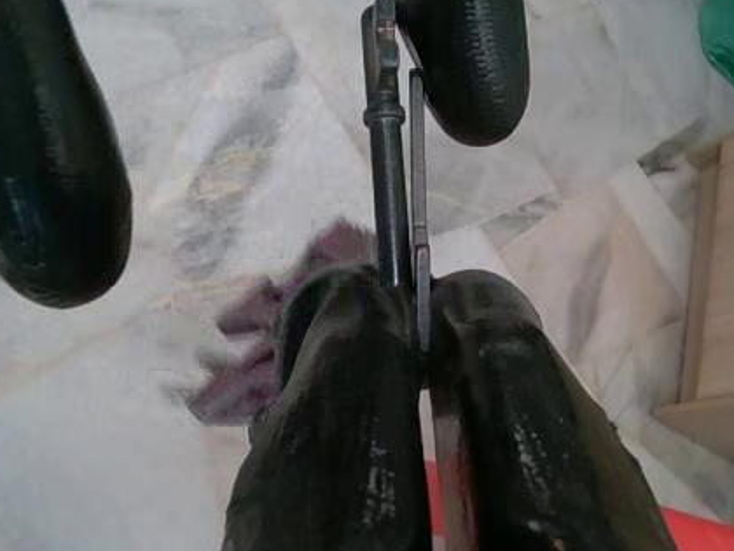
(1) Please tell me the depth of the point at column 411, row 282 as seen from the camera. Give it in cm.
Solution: Close to 9.5cm.
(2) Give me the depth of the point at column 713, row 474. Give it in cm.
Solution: Looks like 116.7cm.
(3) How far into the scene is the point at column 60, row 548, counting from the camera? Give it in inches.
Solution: The camera is 28.6in from the point at column 60, row 548.
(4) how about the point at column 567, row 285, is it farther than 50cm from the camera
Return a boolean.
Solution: true
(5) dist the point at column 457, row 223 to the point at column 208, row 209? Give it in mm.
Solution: Best guess: 374mm.
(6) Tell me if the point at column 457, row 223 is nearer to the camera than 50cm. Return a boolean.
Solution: false
